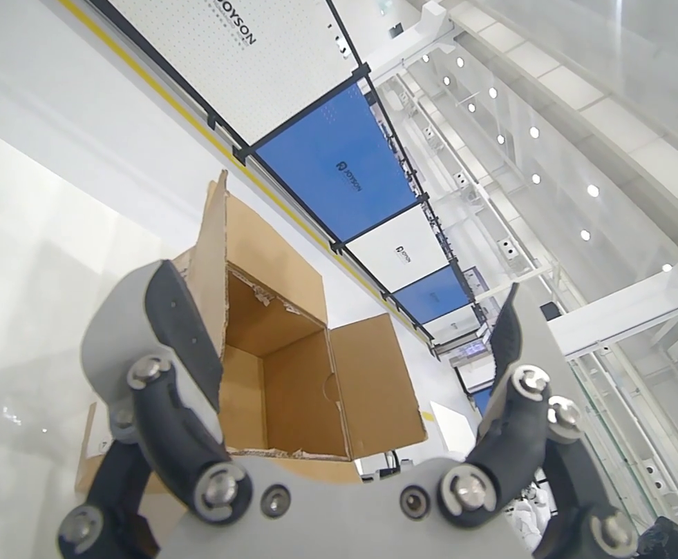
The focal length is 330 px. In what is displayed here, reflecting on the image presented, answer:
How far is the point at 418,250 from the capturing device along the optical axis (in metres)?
4.256

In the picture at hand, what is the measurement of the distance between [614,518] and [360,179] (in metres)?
3.199

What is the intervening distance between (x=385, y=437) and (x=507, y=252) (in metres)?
7.021

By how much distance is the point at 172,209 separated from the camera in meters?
1.692

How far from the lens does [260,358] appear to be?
658 millimetres

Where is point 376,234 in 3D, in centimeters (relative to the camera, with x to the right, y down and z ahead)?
(43.9, -52.7, 383.0)

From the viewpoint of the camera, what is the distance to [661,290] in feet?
13.867

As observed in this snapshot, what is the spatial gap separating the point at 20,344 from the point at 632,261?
688.3 cm

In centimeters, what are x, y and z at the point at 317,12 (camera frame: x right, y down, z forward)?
(-13.7, -166.3, 195.2)

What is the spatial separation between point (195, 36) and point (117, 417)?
8.356 ft

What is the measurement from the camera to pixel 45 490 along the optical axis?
0.298m

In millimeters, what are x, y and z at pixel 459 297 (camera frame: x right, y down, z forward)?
(1948, 297, 5324)

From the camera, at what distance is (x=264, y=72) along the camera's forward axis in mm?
2174

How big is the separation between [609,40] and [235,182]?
17.493ft

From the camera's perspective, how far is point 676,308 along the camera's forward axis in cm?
411.6

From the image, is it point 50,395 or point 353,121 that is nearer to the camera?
point 50,395

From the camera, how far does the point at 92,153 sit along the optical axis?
1372 mm

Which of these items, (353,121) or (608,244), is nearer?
(353,121)

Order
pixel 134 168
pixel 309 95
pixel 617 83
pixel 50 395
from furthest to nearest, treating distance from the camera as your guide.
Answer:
pixel 617 83, pixel 309 95, pixel 134 168, pixel 50 395

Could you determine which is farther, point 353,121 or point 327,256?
point 327,256

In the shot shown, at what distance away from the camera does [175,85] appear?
2231mm

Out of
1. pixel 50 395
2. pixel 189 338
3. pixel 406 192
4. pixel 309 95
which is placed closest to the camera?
pixel 189 338

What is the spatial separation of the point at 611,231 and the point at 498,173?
8.207 ft
